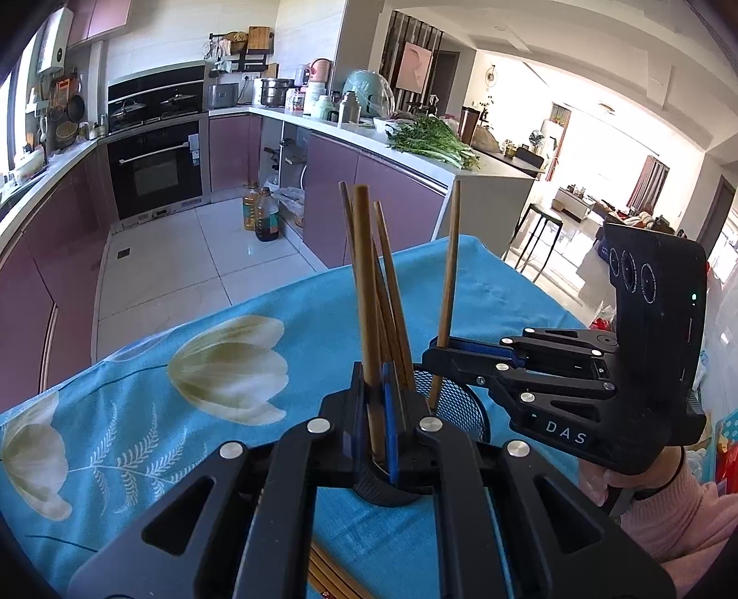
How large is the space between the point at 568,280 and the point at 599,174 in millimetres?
3223

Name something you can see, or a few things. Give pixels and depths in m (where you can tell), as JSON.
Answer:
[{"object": "blue flowered cloth", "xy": [208, 369], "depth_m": 0.237}, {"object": "stool", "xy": [538, 240]}, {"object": "oven", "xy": [155, 168], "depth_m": 1.478}]

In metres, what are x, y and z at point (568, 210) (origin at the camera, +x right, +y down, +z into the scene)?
(3.202, -1.419, 3.667)

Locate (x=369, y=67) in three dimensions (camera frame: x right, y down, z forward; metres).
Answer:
(-0.015, -1.490, 1.395)

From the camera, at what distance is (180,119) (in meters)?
1.37

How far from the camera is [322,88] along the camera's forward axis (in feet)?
4.42

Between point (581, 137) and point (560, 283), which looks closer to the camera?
point (560, 283)

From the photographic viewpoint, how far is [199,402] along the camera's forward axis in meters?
0.22

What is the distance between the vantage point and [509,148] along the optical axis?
2058 millimetres

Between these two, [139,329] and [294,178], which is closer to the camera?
[139,329]

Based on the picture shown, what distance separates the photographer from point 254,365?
260mm

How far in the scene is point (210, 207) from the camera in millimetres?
1945

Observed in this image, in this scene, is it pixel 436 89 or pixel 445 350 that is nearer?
pixel 445 350

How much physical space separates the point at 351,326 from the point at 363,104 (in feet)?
5.02

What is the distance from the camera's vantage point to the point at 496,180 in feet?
2.60

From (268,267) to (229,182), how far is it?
1.06 meters

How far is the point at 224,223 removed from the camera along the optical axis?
71.09 inches

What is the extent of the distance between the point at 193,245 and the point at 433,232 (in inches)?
60.97
